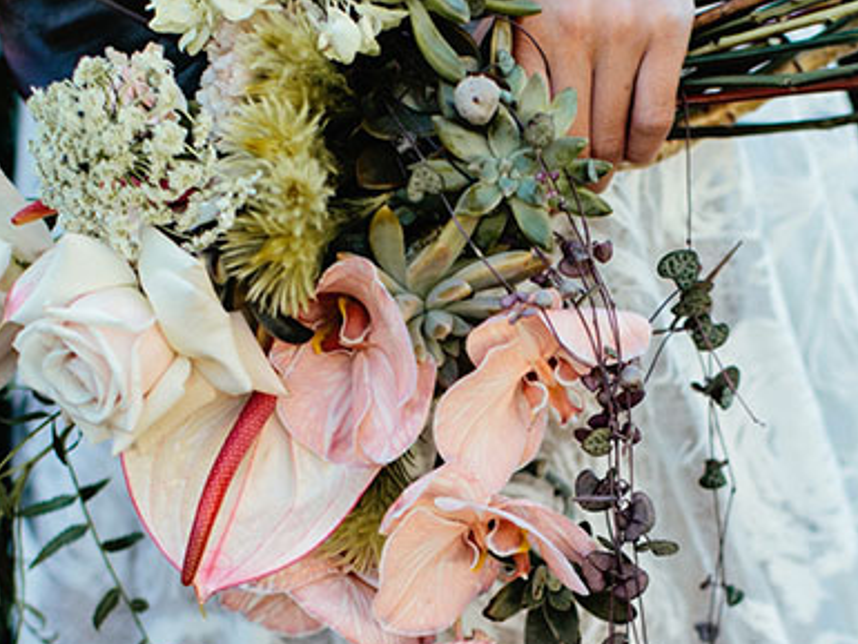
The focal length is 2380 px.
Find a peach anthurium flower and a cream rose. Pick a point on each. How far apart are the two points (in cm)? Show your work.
Peach anthurium flower: at (235, 489), depth ≈ 90.0 cm
Cream rose: at (128, 335), depth ≈ 85.3 cm
Offset in the image plane ≈ 6.3 cm
Depth offset = 90.0 - 85.3 = 4.7 cm
Straight-line distance = √(offset in the image plane² + depth offset²) = √(6.3² + 4.7²) = 7.9 cm
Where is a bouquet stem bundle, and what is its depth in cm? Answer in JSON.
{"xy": [790, 36], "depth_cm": 106.5}
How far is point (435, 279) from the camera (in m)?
0.90
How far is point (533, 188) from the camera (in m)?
0.87
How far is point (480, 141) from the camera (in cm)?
88.1
